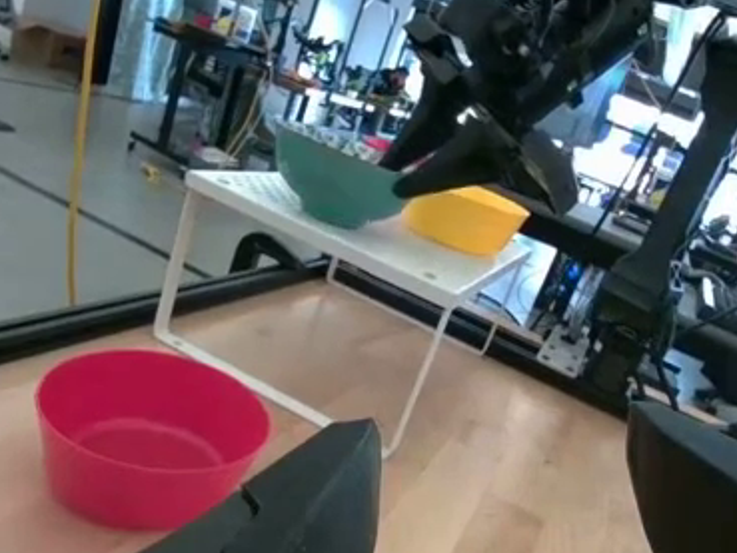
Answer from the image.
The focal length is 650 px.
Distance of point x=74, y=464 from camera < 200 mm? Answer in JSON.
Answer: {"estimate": false}
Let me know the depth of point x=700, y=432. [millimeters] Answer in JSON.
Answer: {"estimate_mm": 85}
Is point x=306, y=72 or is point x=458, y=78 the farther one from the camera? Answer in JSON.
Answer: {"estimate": "point x=306, y=72"}
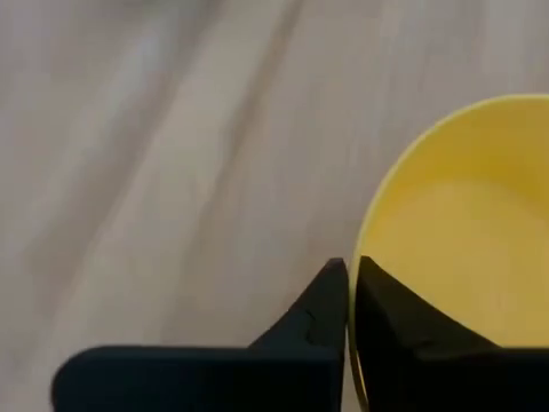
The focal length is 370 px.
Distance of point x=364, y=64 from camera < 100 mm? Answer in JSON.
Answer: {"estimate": false}
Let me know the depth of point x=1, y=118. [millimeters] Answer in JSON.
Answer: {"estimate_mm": 216}
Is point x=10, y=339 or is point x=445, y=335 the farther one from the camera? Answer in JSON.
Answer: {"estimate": "point x=10, y=339"}
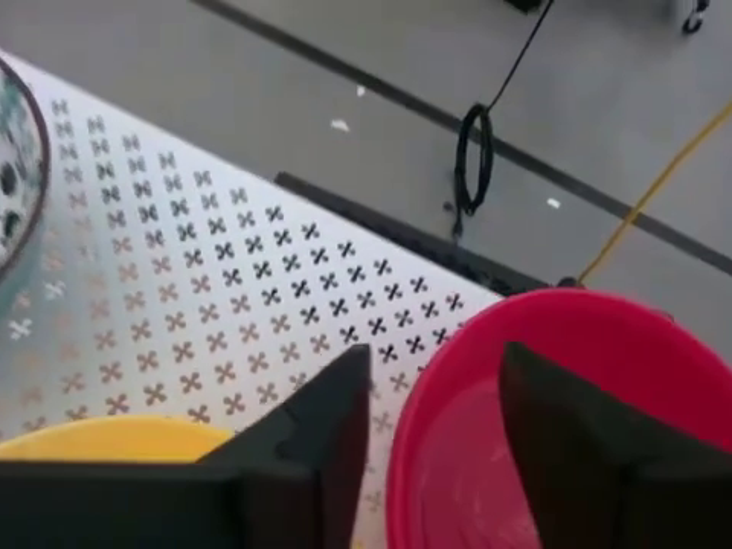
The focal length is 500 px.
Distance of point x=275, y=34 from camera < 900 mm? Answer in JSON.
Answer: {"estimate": false}
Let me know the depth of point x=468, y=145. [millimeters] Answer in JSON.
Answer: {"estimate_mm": 1510}
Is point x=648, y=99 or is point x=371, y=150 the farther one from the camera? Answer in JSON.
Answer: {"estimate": "point x=648, y=99"}
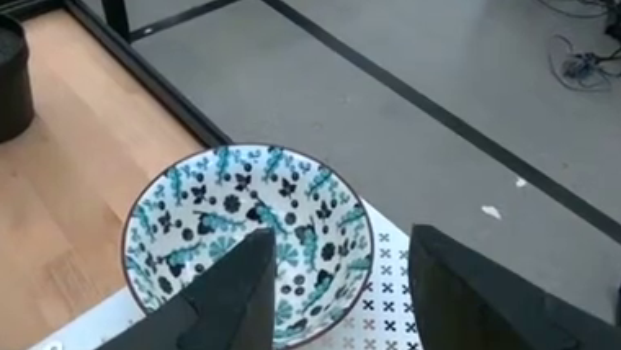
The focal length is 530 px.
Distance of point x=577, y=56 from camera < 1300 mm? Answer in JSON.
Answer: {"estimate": false}
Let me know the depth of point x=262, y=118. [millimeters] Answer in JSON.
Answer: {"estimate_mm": 1791}
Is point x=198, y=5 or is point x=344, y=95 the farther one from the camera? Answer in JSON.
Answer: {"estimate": "point x=198, y=5"}
